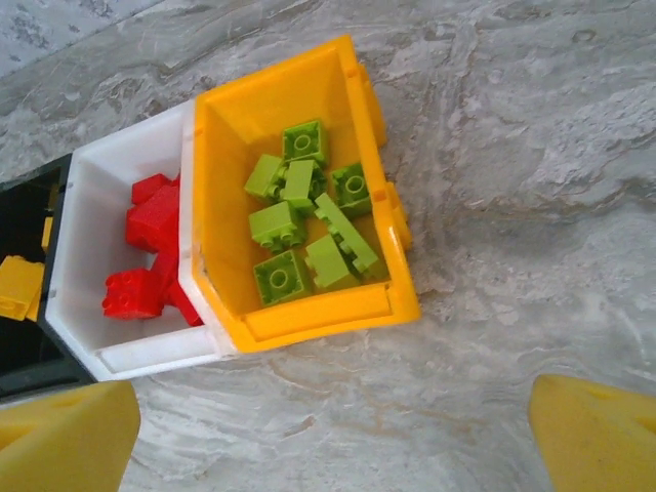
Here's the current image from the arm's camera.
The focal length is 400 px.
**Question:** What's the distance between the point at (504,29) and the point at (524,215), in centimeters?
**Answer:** 15.8cm

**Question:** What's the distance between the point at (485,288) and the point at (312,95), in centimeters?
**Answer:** 17.9cm

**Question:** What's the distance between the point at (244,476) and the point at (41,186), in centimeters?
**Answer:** 29.3cm

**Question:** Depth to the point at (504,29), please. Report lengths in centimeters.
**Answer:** 30.7cm

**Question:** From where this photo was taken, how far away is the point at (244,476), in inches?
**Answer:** 10.4in

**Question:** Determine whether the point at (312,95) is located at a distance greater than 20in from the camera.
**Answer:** no

